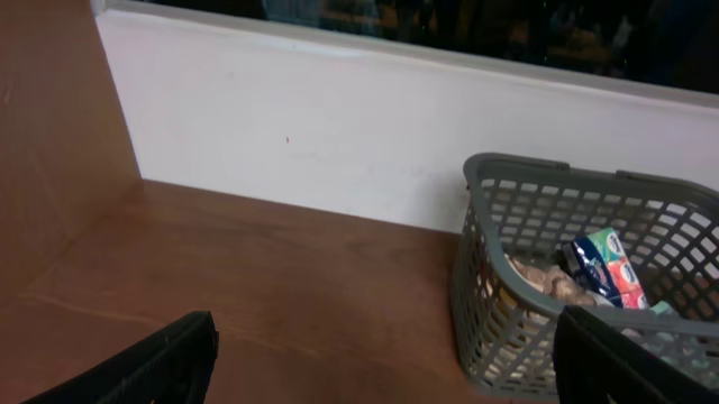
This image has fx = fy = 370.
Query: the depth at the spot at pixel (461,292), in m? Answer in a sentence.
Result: In this image, the depth of the spot at pixel (461,292) is roughly 0.584 m.
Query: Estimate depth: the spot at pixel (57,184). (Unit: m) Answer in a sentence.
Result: The distance between the lens and the spot at pixel (57,184) is 0.634 m.
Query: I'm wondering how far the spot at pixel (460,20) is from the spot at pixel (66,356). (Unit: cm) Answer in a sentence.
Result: The real-world distance between the spot at pixel (66,356) and the spot at pixel (460,20) is approximately 80.9 cm.
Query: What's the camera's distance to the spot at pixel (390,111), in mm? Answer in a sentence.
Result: The camera is separated from the spot at pixel (390,111) by 687 mm.
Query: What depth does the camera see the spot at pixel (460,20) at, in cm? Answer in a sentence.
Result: Relative to the camera, the spot at pixel (460,20) sits at a depth of 62.4 cm.
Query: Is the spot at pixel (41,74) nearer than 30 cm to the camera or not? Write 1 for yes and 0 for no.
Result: 0
